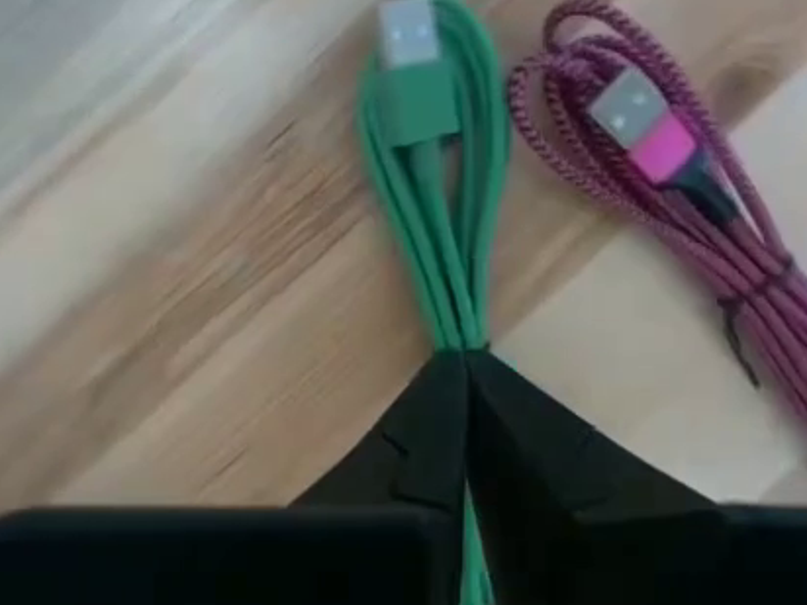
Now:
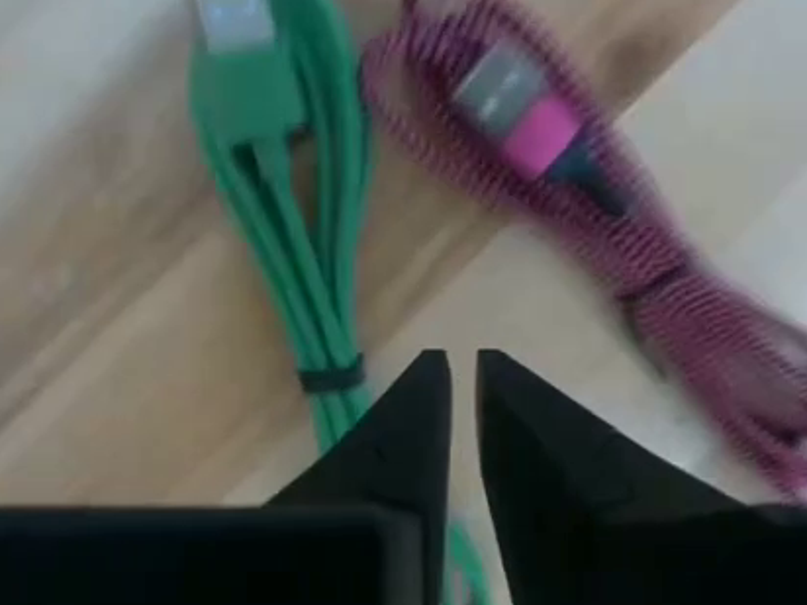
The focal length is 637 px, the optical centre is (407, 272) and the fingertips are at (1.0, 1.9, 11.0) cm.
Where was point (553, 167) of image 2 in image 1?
[668, 179]
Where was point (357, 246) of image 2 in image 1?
[494, 236]
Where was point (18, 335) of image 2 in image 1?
[197, 306]
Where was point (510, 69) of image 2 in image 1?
[637, 91]
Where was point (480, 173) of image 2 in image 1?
[603, 181]
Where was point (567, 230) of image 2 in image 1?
[676, 236]
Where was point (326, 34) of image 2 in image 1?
[480, 57]
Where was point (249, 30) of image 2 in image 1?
[420, 50]
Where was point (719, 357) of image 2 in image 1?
out of view
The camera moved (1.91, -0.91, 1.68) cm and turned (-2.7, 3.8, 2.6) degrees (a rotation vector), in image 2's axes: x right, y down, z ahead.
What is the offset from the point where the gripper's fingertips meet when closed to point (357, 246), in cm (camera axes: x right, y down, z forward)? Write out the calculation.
Same point in image 1: (494, 236)
Lens distortion: small
Without the rotation = (494, 236) rotated by (2.7, -3.8, -2.6) degrees = (449, 203)
Parallax in x = 449 − 357 = 92 px
Pixels from centre = 449 − 407 = 42 px
Depth = (focal length × move right − pixels from centre × move ahead) / parallax = (637 × 1.91 − 42 × 1.68) / 92 = (1216.67 − 70.56) / 92 = 1146.11 / 92 = 12.5 cm
Right of the camera = (x − centre x) × depth / focal length = (357 − 407) × 12.5 / 637 = -1.0 cm
Down from the camera = (y − centre y) × depth / focal length = (246 − 272) × 12.5 / 637 = -0.5 cm
Offset = (right, down, depth) − fingertips = (-1.0, -0.5, 12.5) − (1.0, 1.9, 11.0) = (-2.0, -2.4, 1.5) cm
Between the fingers? no
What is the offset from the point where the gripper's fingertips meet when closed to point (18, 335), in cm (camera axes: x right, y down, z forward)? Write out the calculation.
Same point in image 1: (197, 306)
Lens distortion: small
Without the rotation = (197, 306) rotated by (2.7, -3.8, -2.6) degrees = (151, 287)
Parallax in x = 151 − 18 = 133 px
Pixels from centre = 151 − 407 = -256 px
Depth = (focal length × move right − pixels from centre × move ahead) / parallax = (637 × 1.91 − (-256) × 1.68) / 133 = (1216.67 − (-430.08)) / 133 = 1646.75 / 133 = 12.4 cm
Right of the camera = (x − centre x) × depth / focal length = (18 − 407) × 12.4 / 637 = -7.6 cm
Down from the camera = (y − centre y) × depth / focal length = (335 − 272) × 12.4 / 637 = 1.2 cm
Offset = (right, down, depth) − fingertips = (-7.6, 1.2, 12.4) − (1.0, 1.9, 11.0) = (-8.6, -0.7, 1.4) cm
Between the fingers? no
